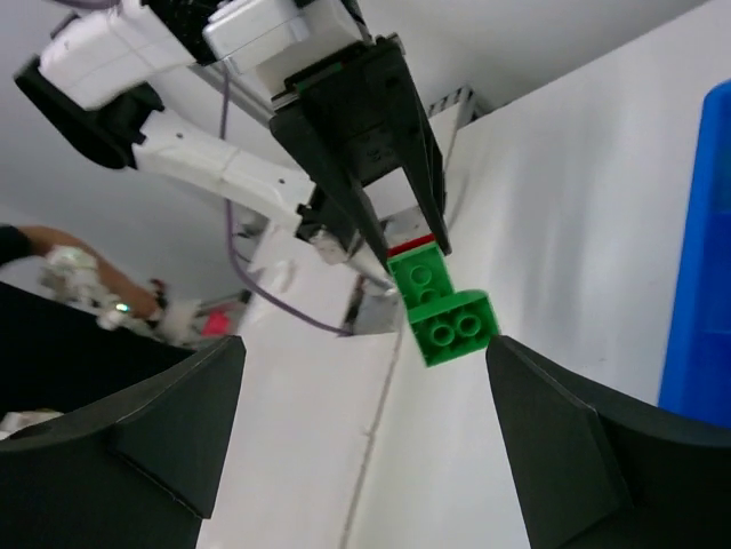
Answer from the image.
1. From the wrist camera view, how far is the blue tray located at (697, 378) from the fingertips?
roughly 20.7 centimeters
